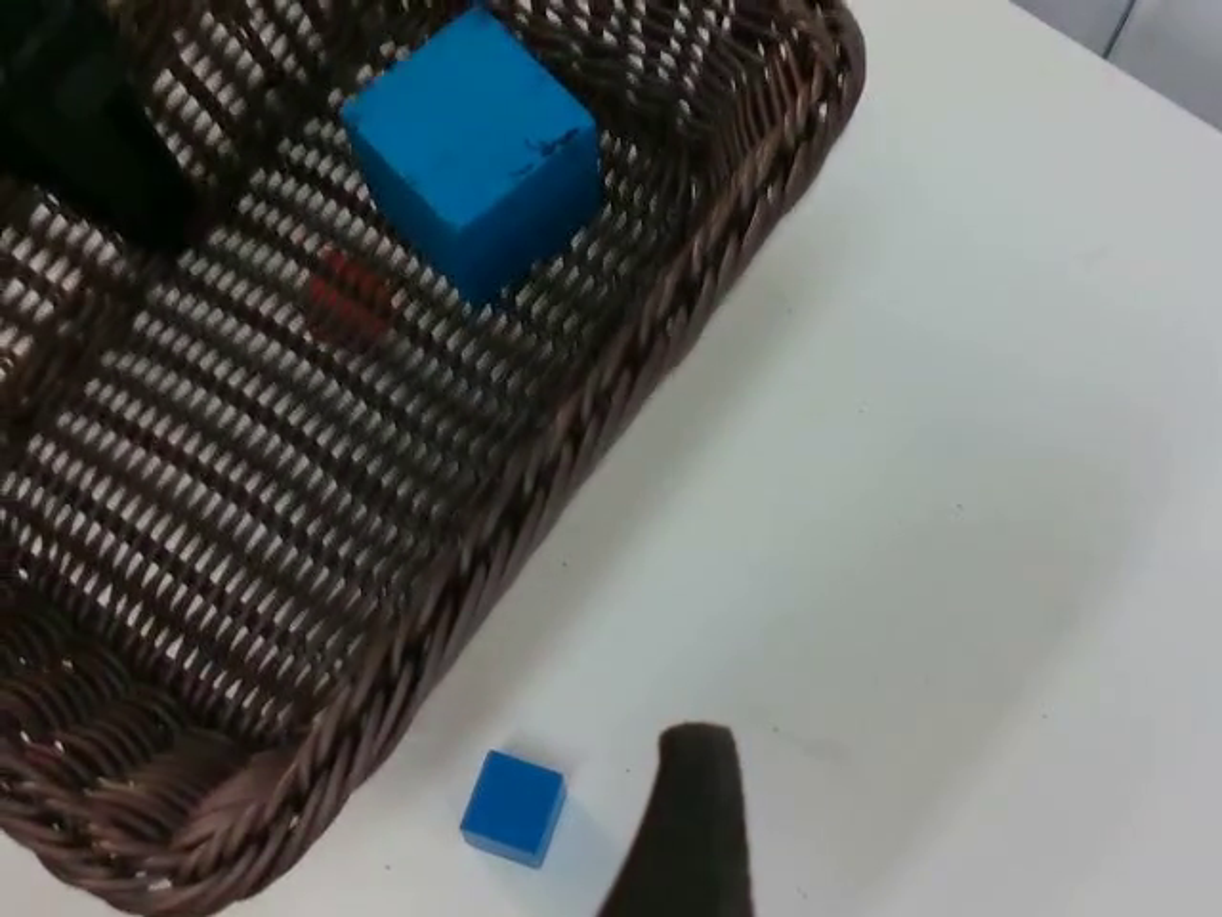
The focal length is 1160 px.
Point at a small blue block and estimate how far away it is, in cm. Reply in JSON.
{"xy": [516, 803], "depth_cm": 40.3}
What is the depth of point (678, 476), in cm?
49.0
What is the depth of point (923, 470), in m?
0.49
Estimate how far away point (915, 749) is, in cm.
44.1
